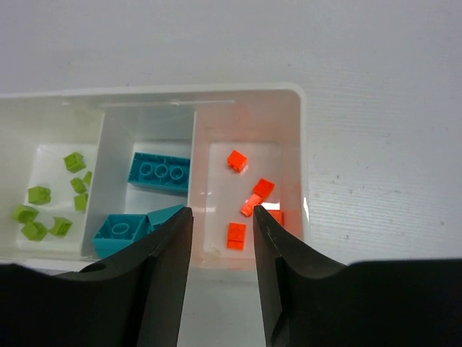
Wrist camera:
Would a straight-line move of 60 centimetres from the gripper's fingertips be too short to reach the lime green lego seen at 74,163?
=> No.
In this wrist camera shot, should the lime green brick seen at 61,227 be moved to the right or to the left to line up with the gripper?
=> Right.
Would a 3 centimetres forward shift leave the gripper's fingertips short of the lime green brick seen at 61,227?
=> Yes.
Which direction in the image, down or up, should the lime green lego seen at 74,163 be moved toward the lime green brick seen at 61,227?
=> Down.
